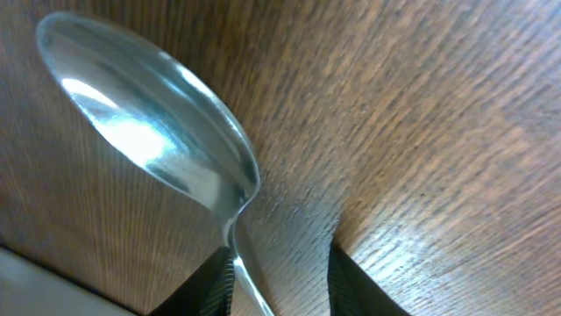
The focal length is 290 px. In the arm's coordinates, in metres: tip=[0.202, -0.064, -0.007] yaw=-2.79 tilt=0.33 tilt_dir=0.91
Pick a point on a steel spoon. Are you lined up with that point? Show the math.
Steel spoon: pixel (191, 139)
Where the gripper would land: (283, 244)
Gap right in the image ≈ -0.023 m
Gap up in the image ≈ 0.045 m
Image right, in the arm's axes = (cos(yaw), sin(yaw)) = (cos(-2.79), sin(-2.79)) = (-0.939, -0.344)
Image up, in the arm's axes = (-sin(yaw), cos(yaw)) = (0.344, -0.939)
Move = gap right × image right + gap up × image up = -0.023 × (-0.939, -0.344) + 0.045 × (0.344, -0.939) = (0.037, -0.034) m
Target = tip + move = (0.202, -0.064) + (0.037, -0.034) = (0.239, -0.098) m
Length of the move = √(0.037² + (-0.034)²) = 0.050 m
Lined up (within 0.02 m)? 0.050 ≥ 0.02, so no
